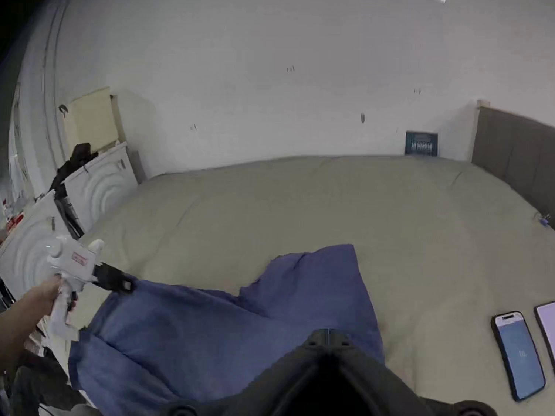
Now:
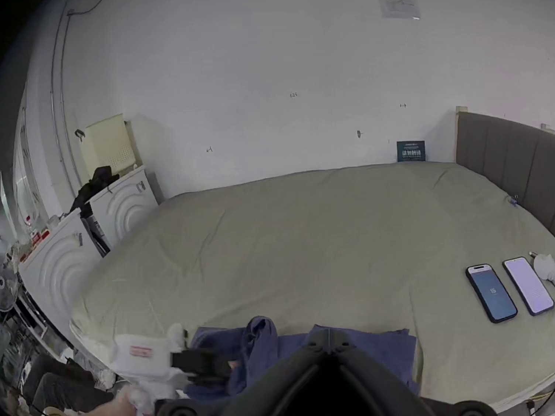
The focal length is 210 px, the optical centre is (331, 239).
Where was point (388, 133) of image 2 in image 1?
[397, 121]
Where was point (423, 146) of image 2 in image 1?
[435, 139]
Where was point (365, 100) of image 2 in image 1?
[374, 80]
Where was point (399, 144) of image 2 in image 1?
[408, 134]
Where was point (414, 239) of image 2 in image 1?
[425, 264]
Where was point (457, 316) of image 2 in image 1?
[473, 393]
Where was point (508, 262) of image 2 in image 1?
[541, 309]
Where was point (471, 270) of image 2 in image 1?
[498, 321]
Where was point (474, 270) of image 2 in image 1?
[503, 321]
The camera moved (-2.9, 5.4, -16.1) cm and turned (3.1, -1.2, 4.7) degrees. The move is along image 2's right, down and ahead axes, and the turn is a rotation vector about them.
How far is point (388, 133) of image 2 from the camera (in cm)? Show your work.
In image 1: (397, 121)
Lens distortion: too large to triangulate
Depth by eye ~ 109.3 cm
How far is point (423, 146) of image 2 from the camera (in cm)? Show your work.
In image 1: (435, 139)
Lens distortion: too large to triangulate
Depth by eye ~ 111.1 cm
